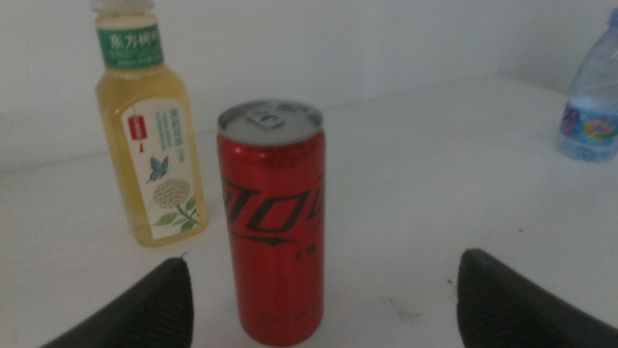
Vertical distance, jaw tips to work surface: 14.7 centimeters
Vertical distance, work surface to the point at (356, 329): 0.0 centimeters
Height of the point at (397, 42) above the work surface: 7.5 centimeters
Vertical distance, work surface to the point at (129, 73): 14.4 centimeters
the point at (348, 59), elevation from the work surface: 6.2 centimeters
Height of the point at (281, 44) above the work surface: 9.5 centimeters
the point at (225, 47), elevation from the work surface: 10.1 centimeters
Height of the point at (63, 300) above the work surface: 0.0 centimeters
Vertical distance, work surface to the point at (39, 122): 4.6 centimeters
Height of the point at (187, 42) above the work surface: 11.3 centimeters
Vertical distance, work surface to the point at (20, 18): 15.7 centimeters
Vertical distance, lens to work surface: 23.4 centimeters
